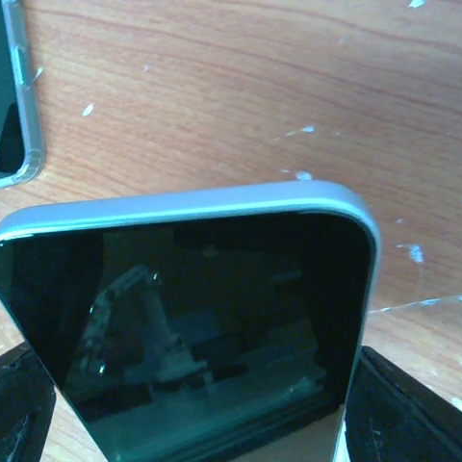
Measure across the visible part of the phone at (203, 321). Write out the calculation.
True size ≈ 7.2 cm
Opposite edges: (14, 321), (364, 321)
Size in the image = 364 − 14 = 350 px
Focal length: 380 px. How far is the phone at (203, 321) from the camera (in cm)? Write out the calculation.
Distance = focal length × true size / size in the image = 380 × 7.2 / 350 = 7.8 cm
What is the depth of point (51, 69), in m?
0.182
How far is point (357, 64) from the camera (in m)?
0.138
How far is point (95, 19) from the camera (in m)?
0.173
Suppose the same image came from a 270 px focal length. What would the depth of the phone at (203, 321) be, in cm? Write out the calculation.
Distance = focal length × true size / size in the image = 270 × 7.2 / 350 = 5.6 cm
